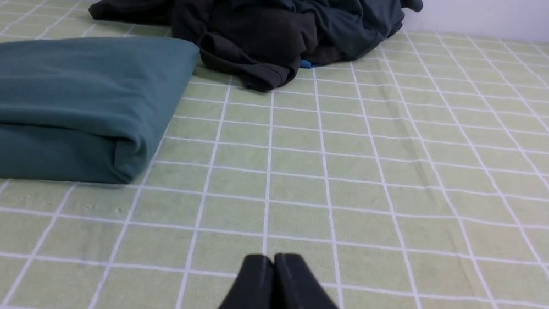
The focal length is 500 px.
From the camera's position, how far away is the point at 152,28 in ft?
2.105

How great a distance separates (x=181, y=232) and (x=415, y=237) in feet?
0.533

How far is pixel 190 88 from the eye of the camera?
517mm

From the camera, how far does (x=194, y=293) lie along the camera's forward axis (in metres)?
0.286

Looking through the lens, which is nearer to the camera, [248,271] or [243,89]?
[248,271]

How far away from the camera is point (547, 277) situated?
1.089 feet

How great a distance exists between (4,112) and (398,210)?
29.6 centimetres

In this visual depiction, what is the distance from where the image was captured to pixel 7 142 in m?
0.347

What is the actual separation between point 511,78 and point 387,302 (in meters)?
0.446

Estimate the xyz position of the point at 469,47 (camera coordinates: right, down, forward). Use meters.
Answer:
(0.274, -0.150, 0.717)

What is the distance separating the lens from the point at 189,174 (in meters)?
0.385

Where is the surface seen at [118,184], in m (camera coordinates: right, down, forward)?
(-0.115, 0.022, 0.365)

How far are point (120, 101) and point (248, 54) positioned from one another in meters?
0.219

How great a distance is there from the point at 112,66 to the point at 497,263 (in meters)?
0.334

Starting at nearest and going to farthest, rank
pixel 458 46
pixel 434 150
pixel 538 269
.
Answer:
pixel 538 269, pixel 434 150, pixel 458 46

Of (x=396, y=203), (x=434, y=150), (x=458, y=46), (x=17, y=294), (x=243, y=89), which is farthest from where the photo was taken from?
(x=458, y=46)

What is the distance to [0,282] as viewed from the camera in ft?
0.915

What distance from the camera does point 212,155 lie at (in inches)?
16.22

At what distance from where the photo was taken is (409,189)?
15.85 inches

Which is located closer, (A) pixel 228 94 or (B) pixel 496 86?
(A) pixel 228 94

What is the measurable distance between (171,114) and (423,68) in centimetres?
35.3

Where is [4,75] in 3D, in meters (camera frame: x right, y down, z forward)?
(-0.216, -0.063, 0.395)

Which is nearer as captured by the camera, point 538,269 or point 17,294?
point 17,294
